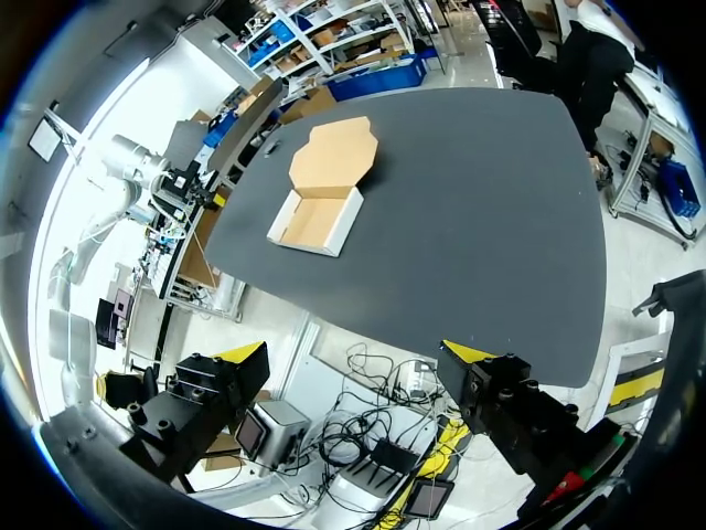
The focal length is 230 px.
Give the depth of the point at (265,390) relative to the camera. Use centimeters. ~129.0cm.
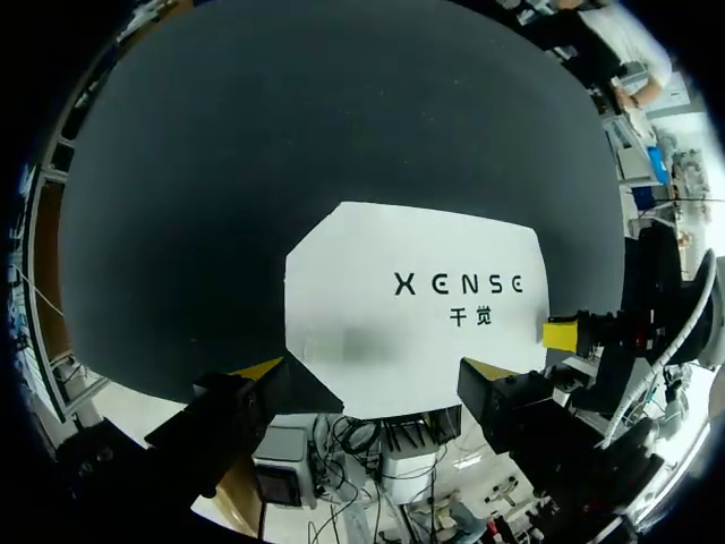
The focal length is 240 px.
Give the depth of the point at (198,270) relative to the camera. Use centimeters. ~18.3cm.
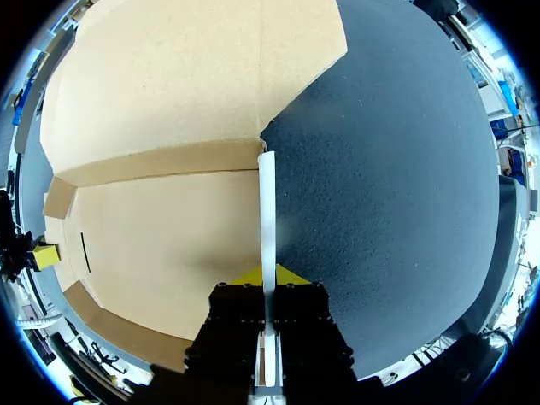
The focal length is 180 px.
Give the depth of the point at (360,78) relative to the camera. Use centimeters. ~10.3cm.
